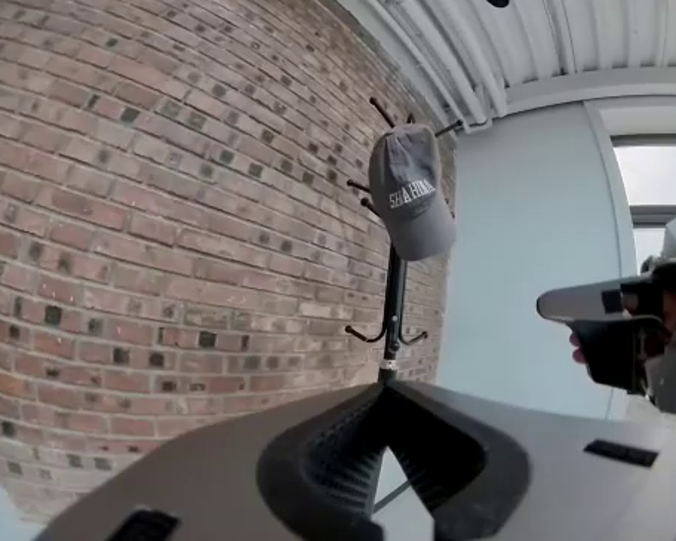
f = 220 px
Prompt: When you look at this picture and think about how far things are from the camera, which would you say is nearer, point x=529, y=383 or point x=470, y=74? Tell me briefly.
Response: I'd say point x=529, y=383.

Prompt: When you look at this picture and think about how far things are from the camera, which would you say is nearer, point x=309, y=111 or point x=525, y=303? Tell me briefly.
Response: I'd say point x=309, y=111.

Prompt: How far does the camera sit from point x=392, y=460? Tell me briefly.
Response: Depth: 99.0 centimetres.

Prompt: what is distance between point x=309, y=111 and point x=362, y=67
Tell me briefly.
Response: Just about 50.3 centimetres.

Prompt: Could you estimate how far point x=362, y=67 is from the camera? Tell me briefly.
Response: Roughly 88.8 centimetres from the viewpoint.

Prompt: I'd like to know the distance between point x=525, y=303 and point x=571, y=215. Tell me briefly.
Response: Around 67.9 centimetres.

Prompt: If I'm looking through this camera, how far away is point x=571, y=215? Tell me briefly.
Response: The depth is 93.6 centimetres.

